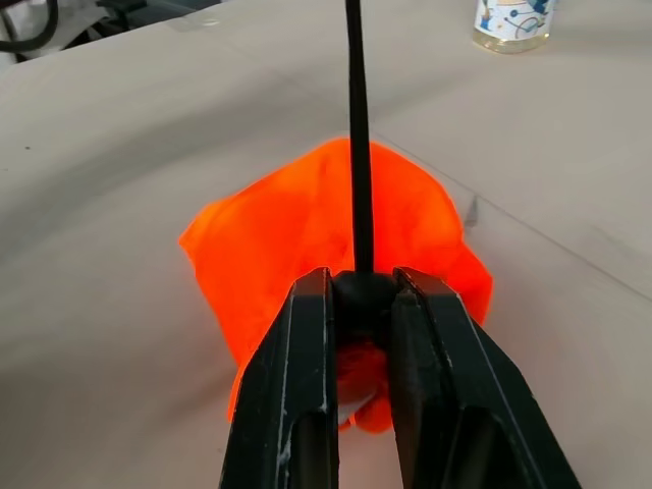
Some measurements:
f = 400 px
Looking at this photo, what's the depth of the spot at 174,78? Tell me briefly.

The distance between the lens and the spot at 174,78 is 0.387m.

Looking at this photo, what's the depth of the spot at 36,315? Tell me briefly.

The distance between the lens and the spot at 36,315 is 0.211m.

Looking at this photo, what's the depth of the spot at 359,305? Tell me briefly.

The distance between the lens and the spot at 359,305 is 0.086m.

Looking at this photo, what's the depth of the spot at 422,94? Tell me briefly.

The distance between the lens and the spot at 422,94 is 0.332m.

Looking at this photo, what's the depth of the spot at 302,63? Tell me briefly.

The distance between the lens and the spot at 302,63 is 0.386m.

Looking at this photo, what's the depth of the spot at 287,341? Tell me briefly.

The distance between the lens and the spot at 287,341 is 0.067m.

